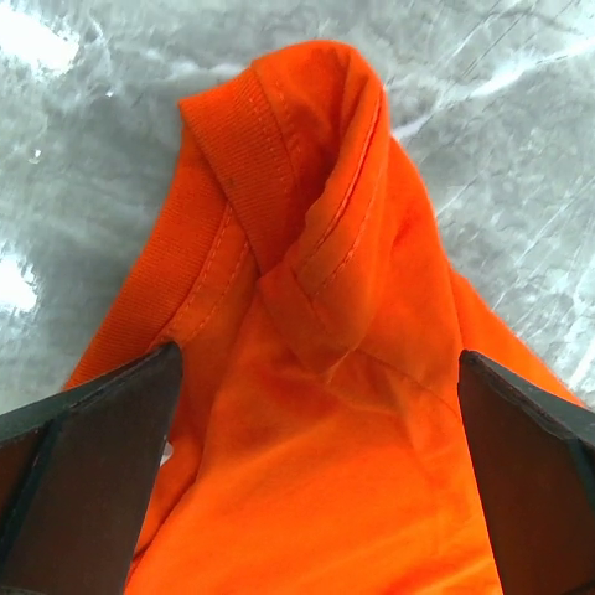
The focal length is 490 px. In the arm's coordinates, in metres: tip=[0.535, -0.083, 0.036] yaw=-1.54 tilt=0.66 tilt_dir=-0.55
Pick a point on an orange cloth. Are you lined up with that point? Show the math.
Orange cloth: at (304, 285)
Going straight down, the gripper lands at: (312, 352)
Error right in the picture ≈ -0.003 m
Error up in the picture ≈ 0.024 m
Picture right, in the arm's axes = (cos(yaw), sin(yaw)) = (cos(-1.54), sin(-1.54)) = (0.031, -1.000)
Picture up, in the arm's axes = (-sin(yaw), cos(yaw)) = (1.000, 0.031)
Move = error right · picture right + error up · picture up = -0.003 · (0.031, -1.000) + 0.024 · (1.000, 0.031) = (0.024, 0.004) m
Goal = tip + move = (0.535, -0.083) + (0.024, 0.004) = (0.559, -0.079) m
Distance to move = √(0.024² + 0.004²) = 0.024 m
Lined up (within 0.02 m)? 0.024 ≥ 0.02, so no
